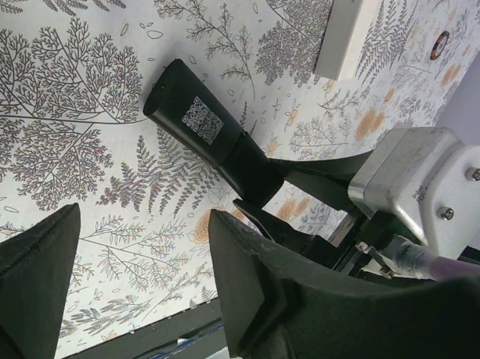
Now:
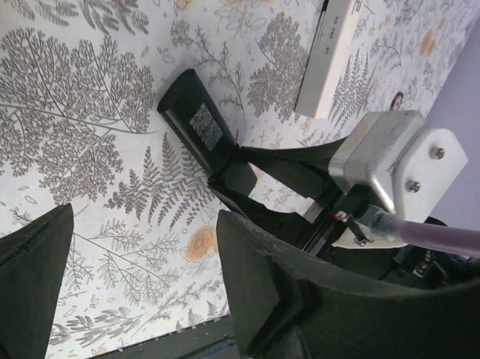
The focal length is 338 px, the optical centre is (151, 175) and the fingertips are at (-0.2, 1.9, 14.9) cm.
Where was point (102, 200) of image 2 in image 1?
[93, 198]
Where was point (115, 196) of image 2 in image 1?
[108, 192]
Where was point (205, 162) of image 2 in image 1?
[205, 154]
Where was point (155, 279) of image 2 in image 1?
[162, 265]
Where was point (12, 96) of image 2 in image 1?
out of view
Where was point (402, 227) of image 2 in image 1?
[432, 263]
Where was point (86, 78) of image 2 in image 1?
[55, 71]
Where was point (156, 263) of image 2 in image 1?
[161, 250]
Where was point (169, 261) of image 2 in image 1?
[176, 246]
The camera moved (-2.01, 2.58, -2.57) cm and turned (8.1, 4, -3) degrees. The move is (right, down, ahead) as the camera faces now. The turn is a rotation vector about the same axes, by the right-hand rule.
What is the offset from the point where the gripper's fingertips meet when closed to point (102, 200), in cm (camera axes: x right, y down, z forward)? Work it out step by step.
In image 1: (93, 198)
Lens distortion: small
Without the rotation = (93, 198) rotated by (-8.1, -4, 3) degrees = (65, 244)
Parallax in y = 244 - 200 = 44 px
Pixels from centre = 244 - 175 = 69 px
Depth = (focal length * move down - pixels from centre * move ahead) / parallax = (338 * 2.58 - 69 * (-2.57)) / 44 = (872.04 - (-177.33)) / 44 = 1049.37 / 44 = 23.8 cm
Right of the camera = (x - centre x) * depth / focal length = (102 - 151) * 23.8 / 338 = -3.5 cm
Down from the camera = (y - centre y) * depth / focal length = (200 - 175) * 23.8 / 338 = 1.8 cm
From the fingertips = (right, down, depth) - fingertips = (-3.5, 1.8, 23.8) - (-0.2, 1.9, 14.9) = (-3.3, -0.1, 8.9) cm
Between the fingers? no
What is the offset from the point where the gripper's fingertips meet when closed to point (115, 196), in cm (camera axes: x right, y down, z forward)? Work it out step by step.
In image 1: (108, 192)
Lens distortion: small
Without the rotation = (108, 192) rotated by (-8.1, -4, 3) degrees = (81, 238)
Parallax in y = 238 - 196 = 42 px
Pixels from centre = 238 - 175 = 63 px
Depth = (focal length * move down - pixels from centre * move ahead) / parallax = (338 * 2.58 - 63 * (-2.57)) / 42 = (872.04 - (-161.91)) / 42 = 1033.95 / 42 = 24.6 cm
Right of the camera = (x - centre x) * depth / focal length = (115 - 151) * 24.6 / 338 = -2.6 cm
Down from the camera = (y - centre y) * depth / focal length = (196 - 175) * 24.6 / 338 = 1.5 cm
From the fingertips = (right, down, depth) - fingertips = (-2.6, 1.5, 24.6) - (-0.2, 1.9, 14.9) = (-2.4, -0.4, 9.7) cm
Between the fingers? no
